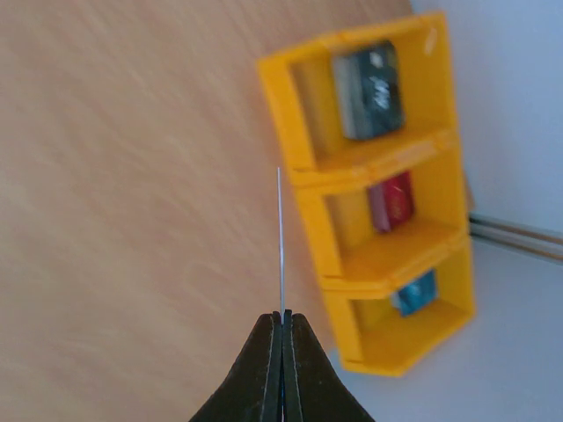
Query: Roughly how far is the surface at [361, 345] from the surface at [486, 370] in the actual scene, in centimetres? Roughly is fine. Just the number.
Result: 14
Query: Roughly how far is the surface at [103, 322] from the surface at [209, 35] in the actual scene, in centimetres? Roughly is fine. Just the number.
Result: 27
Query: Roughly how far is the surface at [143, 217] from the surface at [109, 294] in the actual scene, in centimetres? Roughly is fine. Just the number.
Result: 8
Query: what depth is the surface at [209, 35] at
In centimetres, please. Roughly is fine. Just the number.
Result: 30
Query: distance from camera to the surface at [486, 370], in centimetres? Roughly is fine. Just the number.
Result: 38
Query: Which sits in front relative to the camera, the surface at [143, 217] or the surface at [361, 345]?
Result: surface at [143, 217]
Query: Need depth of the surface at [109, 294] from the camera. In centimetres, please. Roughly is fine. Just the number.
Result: 31
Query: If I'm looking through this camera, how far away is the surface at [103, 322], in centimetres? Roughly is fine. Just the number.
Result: 31
